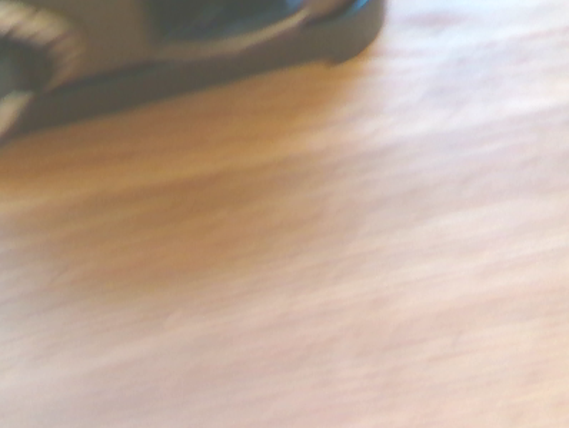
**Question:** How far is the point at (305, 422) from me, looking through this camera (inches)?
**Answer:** about 8.5 in

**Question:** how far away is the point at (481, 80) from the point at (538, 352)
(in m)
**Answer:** about 0.073 m

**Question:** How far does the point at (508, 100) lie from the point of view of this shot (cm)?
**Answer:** about 23.3 cm

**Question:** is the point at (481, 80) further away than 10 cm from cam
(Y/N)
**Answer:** Y

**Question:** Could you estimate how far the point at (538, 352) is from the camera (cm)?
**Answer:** about 21.7 cm

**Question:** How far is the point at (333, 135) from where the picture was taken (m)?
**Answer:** about 0.233 m

